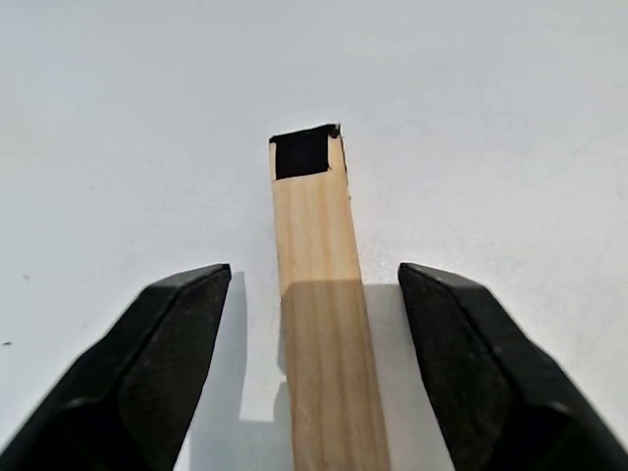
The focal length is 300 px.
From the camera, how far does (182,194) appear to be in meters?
0.128

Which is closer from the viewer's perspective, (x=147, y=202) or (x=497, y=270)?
(x=497, y=270)

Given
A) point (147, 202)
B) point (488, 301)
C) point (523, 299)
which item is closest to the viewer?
point (488, 301)

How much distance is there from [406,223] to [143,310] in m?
0.085

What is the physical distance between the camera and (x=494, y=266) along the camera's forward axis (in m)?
0.098

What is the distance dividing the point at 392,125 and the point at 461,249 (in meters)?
0.055

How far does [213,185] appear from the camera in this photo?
126mm

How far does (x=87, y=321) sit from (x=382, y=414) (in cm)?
11.7

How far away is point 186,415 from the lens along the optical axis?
75 millimetres

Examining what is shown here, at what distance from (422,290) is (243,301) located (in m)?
0.062

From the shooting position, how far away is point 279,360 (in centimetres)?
10.2

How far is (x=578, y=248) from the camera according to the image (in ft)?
0.312

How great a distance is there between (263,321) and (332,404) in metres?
0.039

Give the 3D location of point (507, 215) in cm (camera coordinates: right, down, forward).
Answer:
(6.7, -1.3, 10.2)

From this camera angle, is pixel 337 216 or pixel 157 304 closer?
pixel 157 304

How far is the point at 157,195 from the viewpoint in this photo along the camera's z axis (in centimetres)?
13.0

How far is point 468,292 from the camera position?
0.229 ft

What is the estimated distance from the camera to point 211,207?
0.123 meters

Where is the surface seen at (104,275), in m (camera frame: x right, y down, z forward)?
(-0.087, 0.009, 0.124)

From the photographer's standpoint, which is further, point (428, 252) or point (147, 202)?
point (147, 202)

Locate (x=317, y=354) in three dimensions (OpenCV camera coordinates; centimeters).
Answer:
(0.1, 2.9, 8.5)

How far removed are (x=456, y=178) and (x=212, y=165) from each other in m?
0.098

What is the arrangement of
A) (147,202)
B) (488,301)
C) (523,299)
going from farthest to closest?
(147,202) → (523,299) → (488,301)
